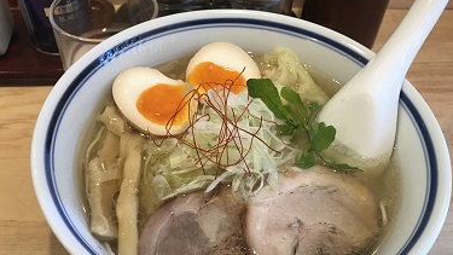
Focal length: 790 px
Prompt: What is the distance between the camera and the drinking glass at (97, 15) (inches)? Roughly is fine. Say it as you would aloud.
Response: Twenty-one inches

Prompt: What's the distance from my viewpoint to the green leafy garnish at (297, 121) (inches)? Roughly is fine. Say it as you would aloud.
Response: Eighteen inches

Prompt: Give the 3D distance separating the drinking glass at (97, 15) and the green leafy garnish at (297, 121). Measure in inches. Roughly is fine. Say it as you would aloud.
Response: Seven inches

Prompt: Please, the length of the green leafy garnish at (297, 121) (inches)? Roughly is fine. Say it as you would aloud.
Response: Three inches

